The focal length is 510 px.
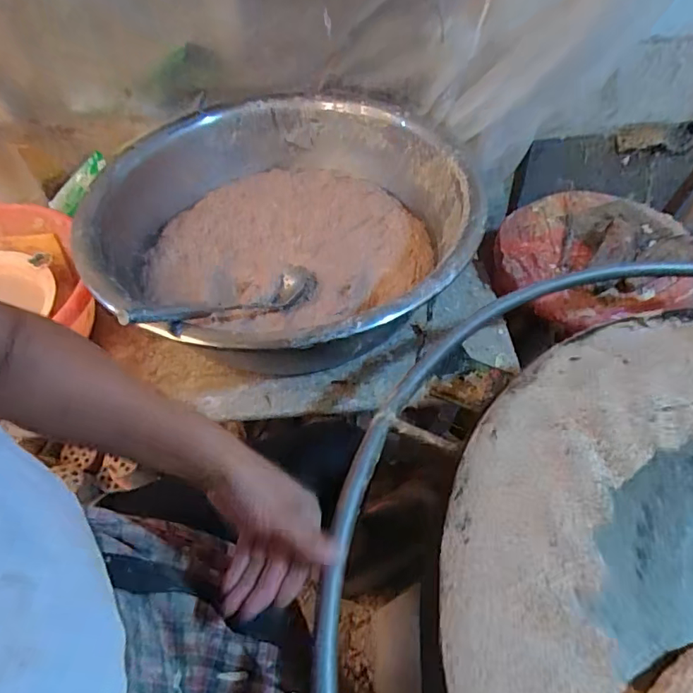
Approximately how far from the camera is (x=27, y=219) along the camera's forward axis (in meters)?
0.867

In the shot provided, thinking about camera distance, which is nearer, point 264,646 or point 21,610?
point 21,610

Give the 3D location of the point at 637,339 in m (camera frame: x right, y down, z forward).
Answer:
(0.302, -0.008, 0.534)

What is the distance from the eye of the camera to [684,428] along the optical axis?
0.470 meters

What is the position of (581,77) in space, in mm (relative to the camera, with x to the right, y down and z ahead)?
(418, -478, 916)

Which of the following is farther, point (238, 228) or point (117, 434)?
point (238, 228)

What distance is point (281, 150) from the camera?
104.3cm

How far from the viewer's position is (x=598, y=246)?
0.788 meters

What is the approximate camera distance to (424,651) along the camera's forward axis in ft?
3.180

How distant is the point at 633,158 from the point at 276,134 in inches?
28.23

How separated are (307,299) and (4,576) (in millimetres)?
643

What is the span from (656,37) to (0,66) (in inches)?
44.05

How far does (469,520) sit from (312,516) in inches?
5.06

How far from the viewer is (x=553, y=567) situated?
397 millimetres

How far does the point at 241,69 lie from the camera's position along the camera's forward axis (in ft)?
3.695

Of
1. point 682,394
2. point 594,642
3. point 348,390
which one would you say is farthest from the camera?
point 348,390

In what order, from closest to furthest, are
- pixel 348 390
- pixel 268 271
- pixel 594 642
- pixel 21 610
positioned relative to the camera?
pixel 21 610 < pixel 594 642 < pixel 348 390 < pixel 268 271

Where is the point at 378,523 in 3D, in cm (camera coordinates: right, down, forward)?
(6.9, 38.0, 110.6)

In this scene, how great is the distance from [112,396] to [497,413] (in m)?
0.340

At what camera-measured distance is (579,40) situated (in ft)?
2.770

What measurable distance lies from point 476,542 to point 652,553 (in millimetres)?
134

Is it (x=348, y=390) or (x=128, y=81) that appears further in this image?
(x=128, y=81)

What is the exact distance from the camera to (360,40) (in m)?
0.959
